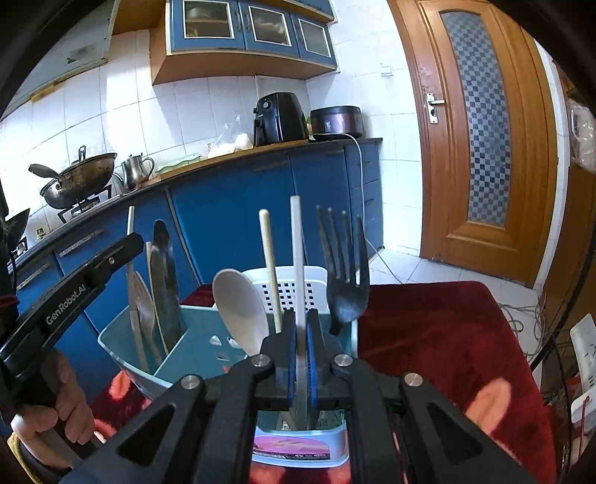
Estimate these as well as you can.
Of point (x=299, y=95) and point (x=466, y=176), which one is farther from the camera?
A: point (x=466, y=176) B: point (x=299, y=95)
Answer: B
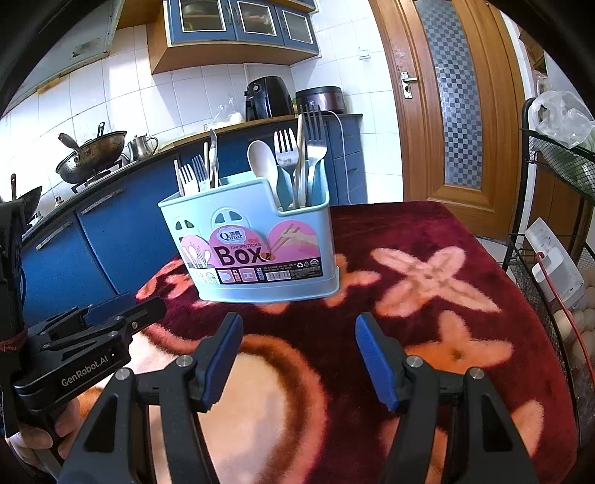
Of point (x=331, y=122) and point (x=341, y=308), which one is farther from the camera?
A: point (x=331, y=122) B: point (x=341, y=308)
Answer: A
